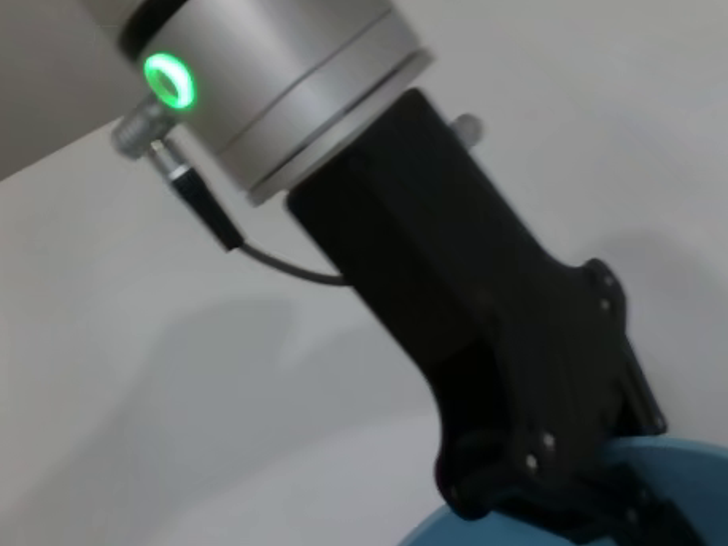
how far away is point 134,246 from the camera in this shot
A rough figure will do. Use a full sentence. The distance between the camera and point 134,246 comes out to 58 cm.
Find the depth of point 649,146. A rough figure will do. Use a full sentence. Point 649,146 sits 49 cm from the camera.
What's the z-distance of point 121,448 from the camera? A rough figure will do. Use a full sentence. The image puts point 121,448 at a depth of 46 cm.
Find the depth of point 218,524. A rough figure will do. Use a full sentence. In camera coordinates, point 218,524 has a depth of 41 cm.
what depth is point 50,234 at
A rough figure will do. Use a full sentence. The distance between the lens and point 50,234 is 63 cm.
